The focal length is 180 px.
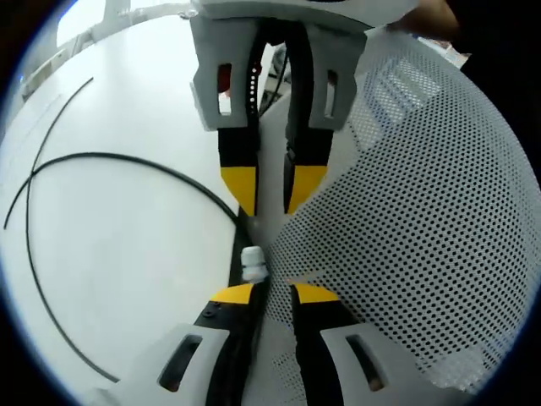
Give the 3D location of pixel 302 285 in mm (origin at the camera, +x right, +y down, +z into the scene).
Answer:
(18, 50, 102)

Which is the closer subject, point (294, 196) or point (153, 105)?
point (294, 196)

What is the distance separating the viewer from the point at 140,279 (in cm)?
11.0

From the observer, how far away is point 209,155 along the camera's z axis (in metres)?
0.18

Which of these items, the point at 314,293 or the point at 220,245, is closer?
the point at 314,293

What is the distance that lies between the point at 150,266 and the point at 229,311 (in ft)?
0.31

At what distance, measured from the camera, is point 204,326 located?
5.5 cm

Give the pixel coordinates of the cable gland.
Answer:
[254, 265]

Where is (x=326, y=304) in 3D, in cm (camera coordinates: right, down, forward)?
(2.6, 4.9, 7.6)

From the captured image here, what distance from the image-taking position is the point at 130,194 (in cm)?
13.5

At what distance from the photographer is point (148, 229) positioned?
130 millimetres

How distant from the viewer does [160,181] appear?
0.500 ft

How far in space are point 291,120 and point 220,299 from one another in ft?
0.34

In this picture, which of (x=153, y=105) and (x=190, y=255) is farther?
(x=153, y=105)

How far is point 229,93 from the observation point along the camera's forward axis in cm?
7.1

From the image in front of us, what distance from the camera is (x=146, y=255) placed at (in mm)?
121

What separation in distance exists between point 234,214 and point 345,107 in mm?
129

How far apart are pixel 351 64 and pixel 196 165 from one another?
0.17 metres
